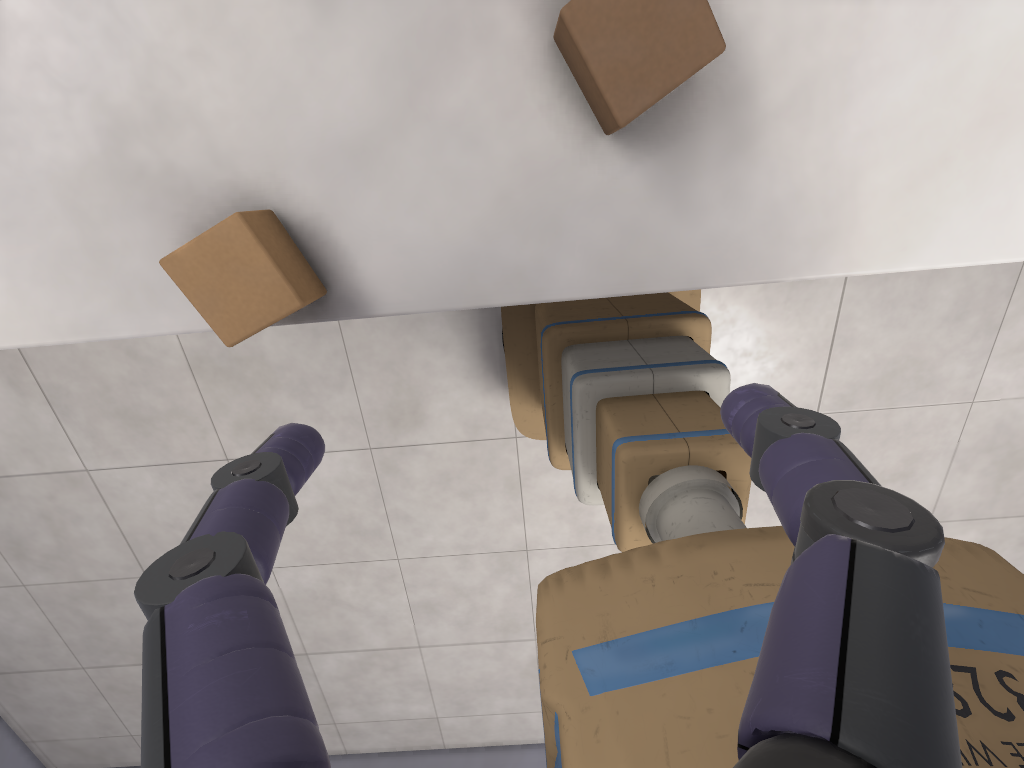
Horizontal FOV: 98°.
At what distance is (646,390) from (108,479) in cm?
187.1

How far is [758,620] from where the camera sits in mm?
321

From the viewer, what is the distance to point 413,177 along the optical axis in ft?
1.342

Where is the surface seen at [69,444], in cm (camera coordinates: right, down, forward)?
(-149.9, 20.5, 150.3)

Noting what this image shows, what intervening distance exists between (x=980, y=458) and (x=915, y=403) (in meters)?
0.372

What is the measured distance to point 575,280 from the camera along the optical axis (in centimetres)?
44.7

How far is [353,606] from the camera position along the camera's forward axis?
1.814 metres

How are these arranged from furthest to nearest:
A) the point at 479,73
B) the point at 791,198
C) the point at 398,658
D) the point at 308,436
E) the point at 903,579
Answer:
the point at 398,658, the point at 791,198, the point at 479,73, the point at 308,436, the point at 903,579

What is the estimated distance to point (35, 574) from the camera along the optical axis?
1737mm

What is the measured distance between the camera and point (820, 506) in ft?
0.258

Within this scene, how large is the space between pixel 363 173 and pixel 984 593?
62.0 centimetres

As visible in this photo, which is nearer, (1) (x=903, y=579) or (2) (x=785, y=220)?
(1) (x=903, y=579)

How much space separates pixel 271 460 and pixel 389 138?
0.373 metres

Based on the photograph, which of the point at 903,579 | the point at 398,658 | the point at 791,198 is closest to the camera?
the point at 903,579

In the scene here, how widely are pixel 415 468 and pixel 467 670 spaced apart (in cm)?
108.1

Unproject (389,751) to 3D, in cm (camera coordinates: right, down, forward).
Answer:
(-61.3, 184.0, 222.0)

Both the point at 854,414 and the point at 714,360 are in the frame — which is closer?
the point at 714,360

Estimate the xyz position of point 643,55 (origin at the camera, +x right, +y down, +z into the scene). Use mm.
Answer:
(96, -239, 323)

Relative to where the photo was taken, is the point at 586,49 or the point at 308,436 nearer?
the point at 308,436

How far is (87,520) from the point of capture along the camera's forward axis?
163.2 cm

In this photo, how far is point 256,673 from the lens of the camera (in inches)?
2.41

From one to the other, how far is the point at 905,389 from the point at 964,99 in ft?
4.567

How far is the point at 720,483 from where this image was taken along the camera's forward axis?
0.562 m
